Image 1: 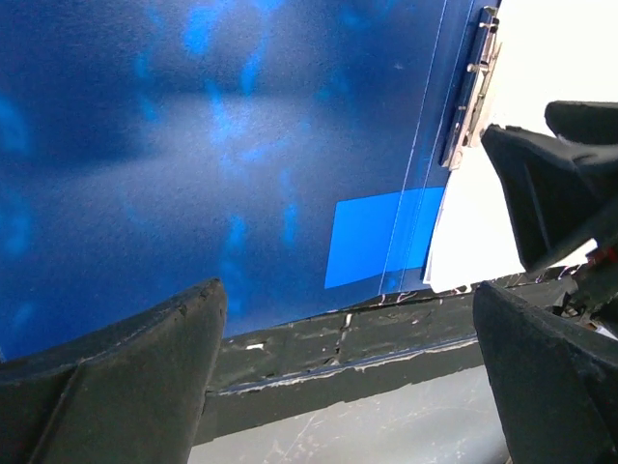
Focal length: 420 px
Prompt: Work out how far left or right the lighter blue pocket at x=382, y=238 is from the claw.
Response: 2.3 centimetres to the right.

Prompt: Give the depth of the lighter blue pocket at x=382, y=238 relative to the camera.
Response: About 30.5 centimetres.

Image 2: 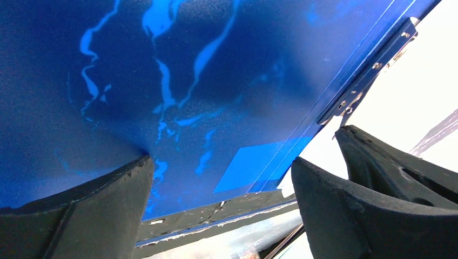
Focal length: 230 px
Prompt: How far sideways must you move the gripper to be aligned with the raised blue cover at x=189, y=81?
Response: 1.5 centimetres to the left.

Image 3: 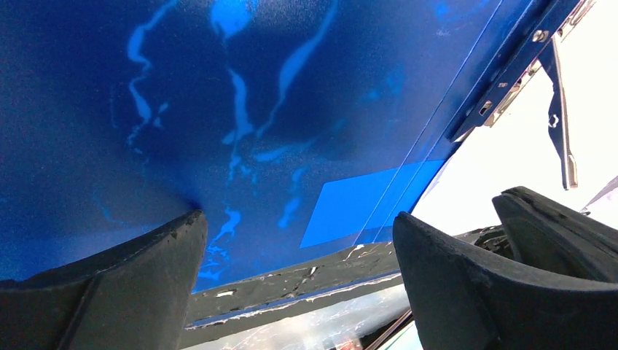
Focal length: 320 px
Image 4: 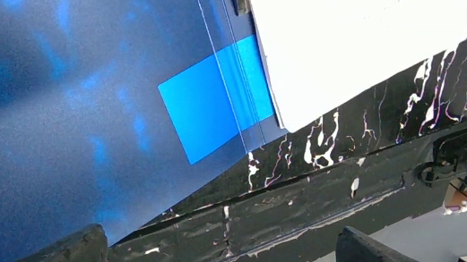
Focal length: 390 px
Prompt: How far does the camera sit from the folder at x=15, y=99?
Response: About 23.9 centimetres.

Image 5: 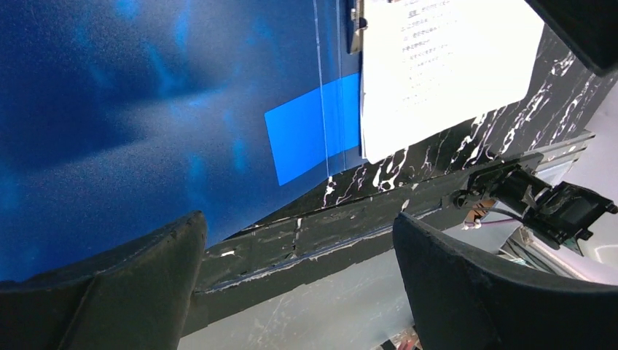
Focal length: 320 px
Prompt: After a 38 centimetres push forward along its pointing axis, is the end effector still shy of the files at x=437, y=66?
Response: No.

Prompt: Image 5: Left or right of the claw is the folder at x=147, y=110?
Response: Left.

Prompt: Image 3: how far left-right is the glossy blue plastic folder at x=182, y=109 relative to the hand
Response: 3.7 centimetres to the left.

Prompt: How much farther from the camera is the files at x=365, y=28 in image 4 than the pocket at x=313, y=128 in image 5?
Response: 8.0 centimetres.

